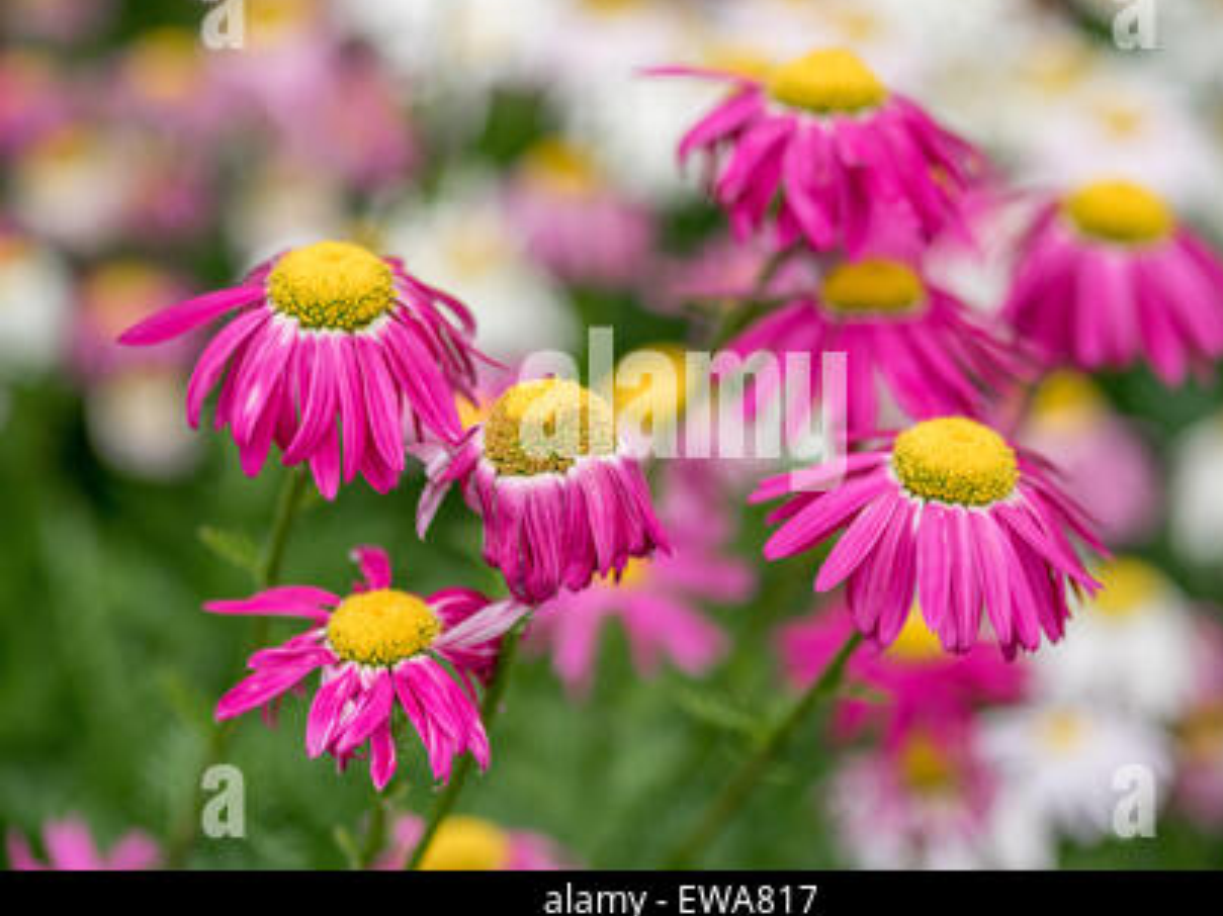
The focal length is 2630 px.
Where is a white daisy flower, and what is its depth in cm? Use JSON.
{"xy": [933, 811], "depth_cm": 57.0}
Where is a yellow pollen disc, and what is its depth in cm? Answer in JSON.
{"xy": [547, 429], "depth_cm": 37.4}
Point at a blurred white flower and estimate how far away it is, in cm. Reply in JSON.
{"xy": [1072, 762], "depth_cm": 62.3}
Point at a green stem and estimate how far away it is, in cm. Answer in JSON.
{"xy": [259, 638], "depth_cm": 41.2}
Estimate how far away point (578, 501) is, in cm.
37.2
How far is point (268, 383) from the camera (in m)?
0.374
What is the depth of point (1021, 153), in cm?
78.5
